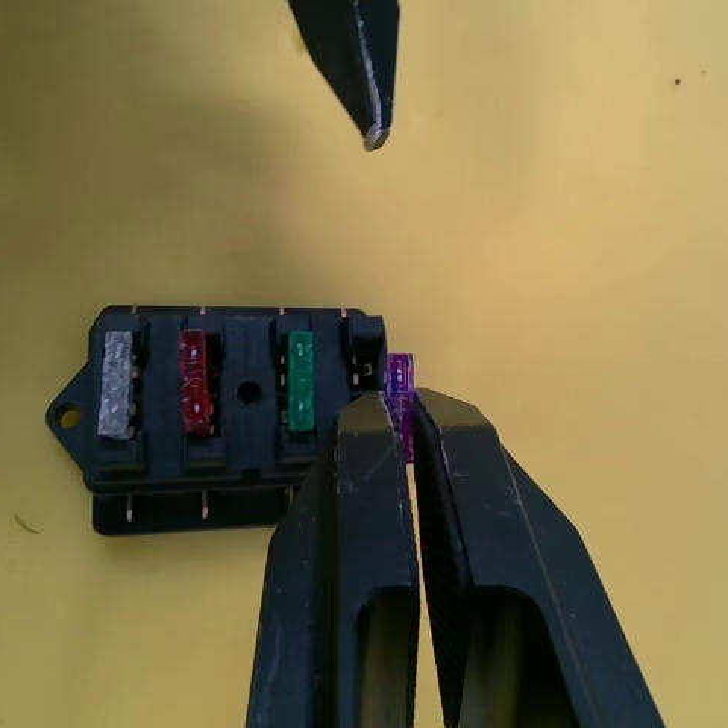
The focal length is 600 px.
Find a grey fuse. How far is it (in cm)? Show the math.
Pixel: (116, 385)
Edges: (115, 331), (115, 439)
Size in the image = 439 - 331 = 108 px
True size ~ 2.3 cm
Depth = focal length * true size / size in the image = 600 * 2.3 / 108 = 12.8 cm
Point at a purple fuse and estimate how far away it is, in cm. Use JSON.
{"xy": [401, 399], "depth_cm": 10.0}
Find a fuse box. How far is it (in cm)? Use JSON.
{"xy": [235, 408], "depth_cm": 13.3}
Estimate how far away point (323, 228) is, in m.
0.162
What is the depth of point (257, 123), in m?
0.165
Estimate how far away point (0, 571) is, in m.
0.123
